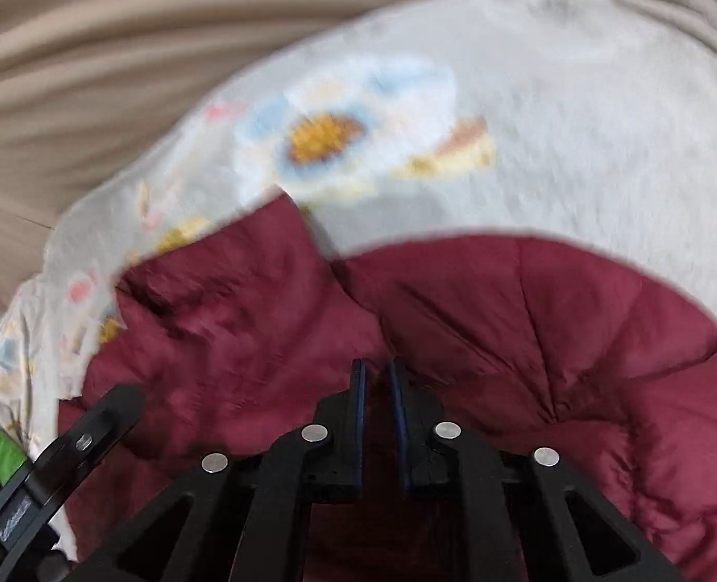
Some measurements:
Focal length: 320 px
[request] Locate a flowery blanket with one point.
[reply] (577, 124)
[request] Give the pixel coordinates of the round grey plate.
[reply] Not in the image.
